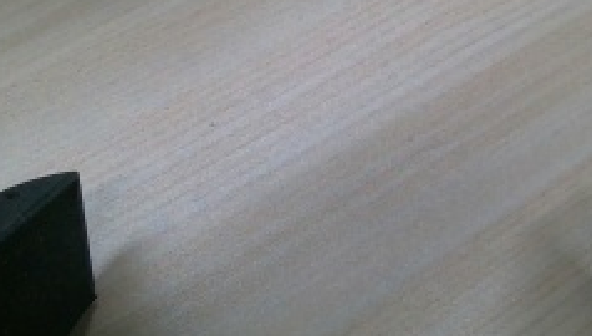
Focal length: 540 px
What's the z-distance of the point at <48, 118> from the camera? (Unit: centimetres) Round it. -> 12 centimetres.
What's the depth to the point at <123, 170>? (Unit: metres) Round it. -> 0.11 metres.
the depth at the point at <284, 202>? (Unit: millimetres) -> 110 millimetres.
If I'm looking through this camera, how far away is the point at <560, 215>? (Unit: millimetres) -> 109 millimetres.
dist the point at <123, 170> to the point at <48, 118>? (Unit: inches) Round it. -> 1 inch.
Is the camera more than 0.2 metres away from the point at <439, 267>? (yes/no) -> No.
